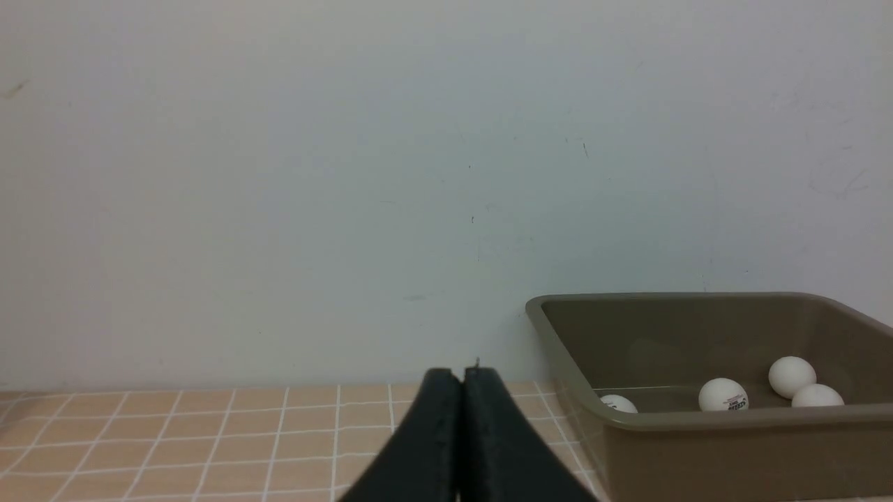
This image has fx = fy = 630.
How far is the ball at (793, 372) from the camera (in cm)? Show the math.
True size: about 3.8 cm
Endpoints: (772, 386), (808, 363)
Size in pixels = sqrt((808 - 772)^2 + (386 - 363)^2) = 43 px
Distance = focal length * true size / size in pixels = 630 * 3.8 / 43 = 55.7 cm
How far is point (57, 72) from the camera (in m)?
0.513
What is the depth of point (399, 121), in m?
0.549
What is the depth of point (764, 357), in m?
0.622
